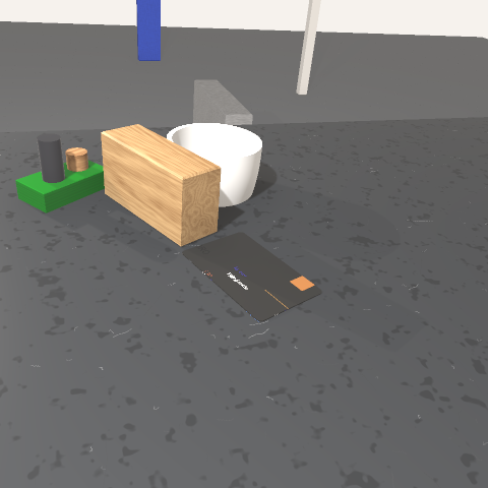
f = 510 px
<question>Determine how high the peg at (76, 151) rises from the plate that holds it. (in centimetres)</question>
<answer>1.3 centimetres</answer>
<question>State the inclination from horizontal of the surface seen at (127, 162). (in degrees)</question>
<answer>90°</answer>
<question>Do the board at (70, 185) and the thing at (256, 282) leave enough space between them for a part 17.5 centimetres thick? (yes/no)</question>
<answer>No</answer>
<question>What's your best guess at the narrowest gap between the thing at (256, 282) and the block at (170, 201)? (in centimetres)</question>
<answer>0.5 centimetres</answer>
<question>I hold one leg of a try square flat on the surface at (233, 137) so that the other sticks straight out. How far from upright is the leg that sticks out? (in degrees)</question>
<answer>89°</answer>
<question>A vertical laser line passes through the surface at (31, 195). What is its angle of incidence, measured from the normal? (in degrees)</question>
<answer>90°</answer>
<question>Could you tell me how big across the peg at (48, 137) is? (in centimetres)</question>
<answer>1.7 centimetres</answer>
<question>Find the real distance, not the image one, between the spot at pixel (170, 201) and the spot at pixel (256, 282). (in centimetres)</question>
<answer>8.1 centimetres</answer>
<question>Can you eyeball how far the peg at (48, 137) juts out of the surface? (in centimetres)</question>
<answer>3.3 centimetres</answer>
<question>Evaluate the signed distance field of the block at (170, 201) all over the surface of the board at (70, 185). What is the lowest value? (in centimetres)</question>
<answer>0.9 centimetres</answer>
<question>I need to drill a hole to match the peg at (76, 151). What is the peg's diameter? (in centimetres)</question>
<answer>1.7 centimetres</answer>
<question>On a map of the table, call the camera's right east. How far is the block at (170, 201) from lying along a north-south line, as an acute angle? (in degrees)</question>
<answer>48°</answer>
